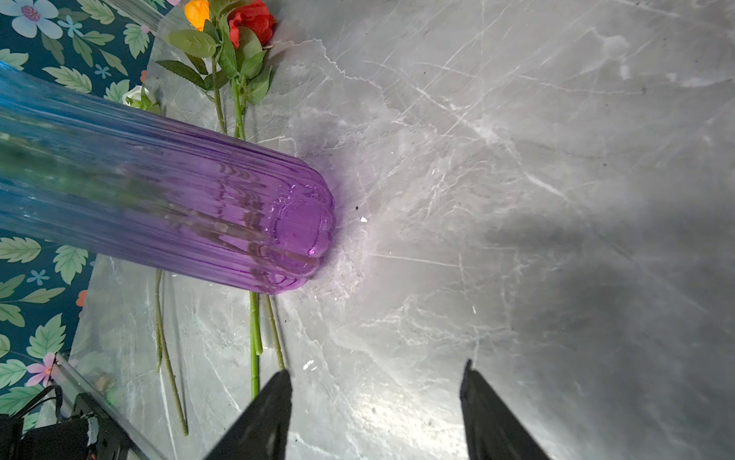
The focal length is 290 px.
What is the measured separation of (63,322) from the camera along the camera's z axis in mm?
605

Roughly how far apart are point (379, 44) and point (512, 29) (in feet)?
0.366

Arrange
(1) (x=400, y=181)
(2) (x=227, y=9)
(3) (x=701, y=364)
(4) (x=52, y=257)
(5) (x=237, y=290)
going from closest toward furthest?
1. (3) (x=701, y=364)
2. (1) (x=400, y=181)
3. (5) (x=237, y=290)
4. (2) (x=227, y=9)
5. (4) (x=52, y=257)

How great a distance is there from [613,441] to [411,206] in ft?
0.483

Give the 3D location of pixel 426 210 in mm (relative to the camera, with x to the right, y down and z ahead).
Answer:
(41, -13, 195)

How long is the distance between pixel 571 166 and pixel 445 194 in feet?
0.226

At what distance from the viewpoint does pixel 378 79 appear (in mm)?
243

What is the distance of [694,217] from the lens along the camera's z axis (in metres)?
0.122

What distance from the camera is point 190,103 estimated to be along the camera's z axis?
47.1cm

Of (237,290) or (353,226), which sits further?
(237,290)

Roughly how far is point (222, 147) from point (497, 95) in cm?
17.8

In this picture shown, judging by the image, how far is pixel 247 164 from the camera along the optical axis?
7.36 inches

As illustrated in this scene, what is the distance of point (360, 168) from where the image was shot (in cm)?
23.5

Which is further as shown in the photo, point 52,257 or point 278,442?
point 52,257

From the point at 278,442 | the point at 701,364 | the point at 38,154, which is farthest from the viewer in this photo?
the point at 38,154

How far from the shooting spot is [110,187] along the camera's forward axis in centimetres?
15.3

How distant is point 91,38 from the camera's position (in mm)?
634

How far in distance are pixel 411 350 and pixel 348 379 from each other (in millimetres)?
53

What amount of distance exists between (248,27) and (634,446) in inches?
17.63

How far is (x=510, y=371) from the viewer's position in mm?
150

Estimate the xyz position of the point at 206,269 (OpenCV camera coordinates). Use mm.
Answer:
(-101, 23, 184)

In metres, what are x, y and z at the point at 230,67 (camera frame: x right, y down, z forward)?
(-0.166, -0.185, 0.348)
